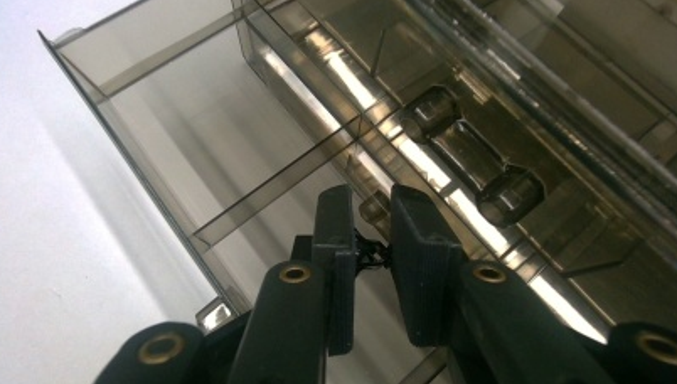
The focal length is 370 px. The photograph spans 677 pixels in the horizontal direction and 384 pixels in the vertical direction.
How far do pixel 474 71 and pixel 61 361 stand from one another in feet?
0.557

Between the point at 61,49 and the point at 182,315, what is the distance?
10.3cm

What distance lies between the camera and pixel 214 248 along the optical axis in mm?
156

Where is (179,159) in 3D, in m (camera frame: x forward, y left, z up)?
(0.168, 0.074, 0.015)

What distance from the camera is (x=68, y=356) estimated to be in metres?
0.136

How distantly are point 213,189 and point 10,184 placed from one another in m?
0.087

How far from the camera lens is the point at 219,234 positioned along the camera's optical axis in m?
0.157

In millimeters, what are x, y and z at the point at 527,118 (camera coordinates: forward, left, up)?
(71, -36, 14)

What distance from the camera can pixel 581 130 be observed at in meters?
0.067

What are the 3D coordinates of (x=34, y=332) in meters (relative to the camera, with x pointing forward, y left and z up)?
(0.137, 0.117, -0.054)

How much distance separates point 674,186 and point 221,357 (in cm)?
8.4

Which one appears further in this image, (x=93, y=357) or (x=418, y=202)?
(x=93, y=357)

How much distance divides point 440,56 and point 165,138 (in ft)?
0.455

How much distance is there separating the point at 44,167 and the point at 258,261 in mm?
106

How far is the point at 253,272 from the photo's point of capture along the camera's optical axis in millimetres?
154

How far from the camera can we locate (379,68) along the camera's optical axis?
0.101 metres

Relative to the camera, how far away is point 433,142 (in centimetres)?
8.4

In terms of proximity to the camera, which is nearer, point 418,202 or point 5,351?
point 418,202

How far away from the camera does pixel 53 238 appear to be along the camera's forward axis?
0.492 feet

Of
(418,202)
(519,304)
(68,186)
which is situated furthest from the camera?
(68,186)

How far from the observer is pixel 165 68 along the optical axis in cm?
18.5

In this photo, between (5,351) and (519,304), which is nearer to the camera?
(519,304)

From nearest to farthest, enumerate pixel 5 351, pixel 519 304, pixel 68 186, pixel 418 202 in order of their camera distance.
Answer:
pixel 519 304
pixel 418 202
pixel 5 351
pixel 68 186
